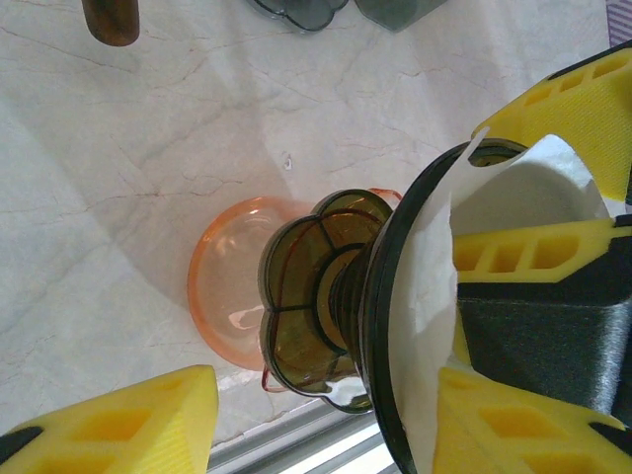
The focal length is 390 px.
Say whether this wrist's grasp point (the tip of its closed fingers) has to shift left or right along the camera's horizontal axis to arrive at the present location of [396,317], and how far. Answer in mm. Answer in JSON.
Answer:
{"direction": "right", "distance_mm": 19}

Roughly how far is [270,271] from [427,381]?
3.24 inches

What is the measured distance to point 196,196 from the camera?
22.5cm

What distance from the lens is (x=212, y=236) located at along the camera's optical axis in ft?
0.752

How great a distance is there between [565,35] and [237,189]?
0.510 m

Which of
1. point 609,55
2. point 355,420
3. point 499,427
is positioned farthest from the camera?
point 355,420

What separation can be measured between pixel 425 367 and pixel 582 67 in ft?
0.442

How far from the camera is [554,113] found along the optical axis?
14.4 centimetres

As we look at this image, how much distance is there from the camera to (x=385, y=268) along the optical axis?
0.294 ft

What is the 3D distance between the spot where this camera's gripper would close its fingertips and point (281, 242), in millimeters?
71

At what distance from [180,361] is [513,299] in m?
0.185

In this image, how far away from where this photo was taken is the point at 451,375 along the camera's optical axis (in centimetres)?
8.0

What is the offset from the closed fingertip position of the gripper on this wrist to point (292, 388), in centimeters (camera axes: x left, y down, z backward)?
(0.8, 2.3, -5.8)

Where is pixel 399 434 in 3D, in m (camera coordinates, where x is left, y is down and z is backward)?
(-0.020, 0.044, -0.086)

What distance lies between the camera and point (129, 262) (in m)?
0.205

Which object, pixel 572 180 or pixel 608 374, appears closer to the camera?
pixel 608 374

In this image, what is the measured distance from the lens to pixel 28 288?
180mm

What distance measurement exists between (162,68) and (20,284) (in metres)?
0.134

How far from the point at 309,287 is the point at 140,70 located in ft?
0.507

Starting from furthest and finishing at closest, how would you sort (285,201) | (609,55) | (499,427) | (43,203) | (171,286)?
(285,201) → (171,286) → (43,203) → (609,55) → (499,427)

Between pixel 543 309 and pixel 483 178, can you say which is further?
pixel 483 178

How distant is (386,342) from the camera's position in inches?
3.40

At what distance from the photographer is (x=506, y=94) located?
0.413 m

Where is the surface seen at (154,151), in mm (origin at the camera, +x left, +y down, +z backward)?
(86, -48, -214)

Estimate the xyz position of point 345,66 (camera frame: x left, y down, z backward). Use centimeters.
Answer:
(-2.6, -12.9, -29.1)

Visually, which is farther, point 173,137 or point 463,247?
point 173,137

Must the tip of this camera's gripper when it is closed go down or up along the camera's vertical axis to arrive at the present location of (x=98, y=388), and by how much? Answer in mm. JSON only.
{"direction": "down", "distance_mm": 41}
